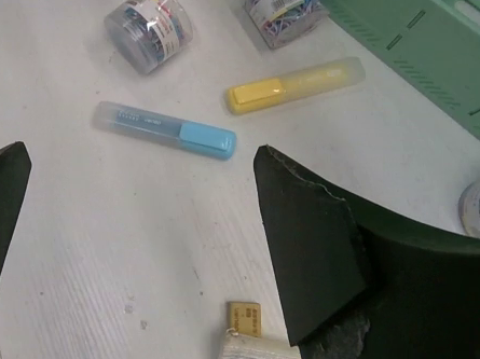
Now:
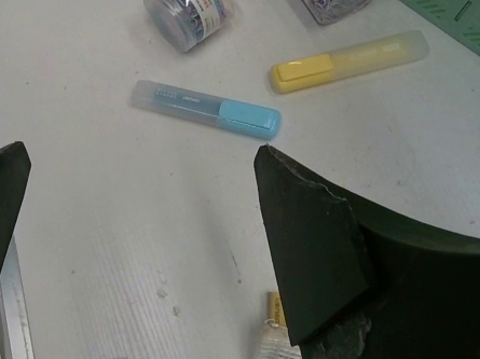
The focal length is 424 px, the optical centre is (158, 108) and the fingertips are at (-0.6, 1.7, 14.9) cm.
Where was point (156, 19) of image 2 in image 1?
[118, 43]
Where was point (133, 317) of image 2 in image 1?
[102, 333]
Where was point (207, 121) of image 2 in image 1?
[168, 142]
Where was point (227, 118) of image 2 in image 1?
[186, 139]
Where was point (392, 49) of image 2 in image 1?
[334, 74]
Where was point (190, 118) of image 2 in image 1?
[152, 140]
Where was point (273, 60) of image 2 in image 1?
[228, 83]
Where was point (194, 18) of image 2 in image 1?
[155, 43]
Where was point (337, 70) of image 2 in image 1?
[286, 93]
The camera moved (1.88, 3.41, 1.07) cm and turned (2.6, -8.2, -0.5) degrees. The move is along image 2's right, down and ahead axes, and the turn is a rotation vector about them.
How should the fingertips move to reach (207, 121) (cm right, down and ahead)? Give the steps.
Match in image 1: (168, 142)
Lens distortion: small
Corrected for the turn = (168, 142) rotated by (-2.6, 8.2, 0.5) degrees = (229, 162)
Disparity in y = 162 - 121 = 41 px
Pixels from centre = 162 - 108 = 54 px
Depth = (focal length * move down - pixels from centre * move ahead) / disparity = (424 * 3.41 - 54 * 1.07) / 41 = (1445.84 - 57.78) / 41 = 1388.06 / 41 = 33.9 cm
Right of the camera = (x - centre x) * depth / focal length = (207 - 158) * 33.9 / 424 = 3.9 cm
Down from the camera = (y - centre y) * depth / focal length = (121 - 108) * 33.9 / 424 = 1.0 cm
From the fingertips = (right, down, depth) - fingertips = (3.9, 1.0, 33.9) - (-0.6, 1.7, 14.9) = (4.5, -0.7, 19.0) cm
Between the fingers? no
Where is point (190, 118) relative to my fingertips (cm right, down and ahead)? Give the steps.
Match in image 1: (152, 140)
Lens distortion: small
Corrected for the turn = (152, 140) rotated by (-2.6, 8.2, 0.5) degrees = (213, 160)
Disparity in y = 160 - 118 = 42 px
Pixels from centre = 160 - 108 = 52 px
Depth = (focal length * move down - pixels from centre * move ahead) / disparity = (424 * 3.41 - 52 * 1.07) / 42 = (1445.84 - 55.64) / 42 = 1390.2 / 42 = 33.1 cm
Right of the camera = (x - centre x) * depth / focal length = (190 - 158) * 33.1 / 424 = 2.5 cm
Down from the camera = (y - centre y) * depth / focal length = (118 - 108) * 33.1 / 424 = 0.8 cm
From the fingertips = (right, down, depth) - fingertips = (2.5, 0.8, 33.1) - (-0.6, 1.7, 14.9) = (3.1, -0.9, 18.2) cm
Between the fingers? no
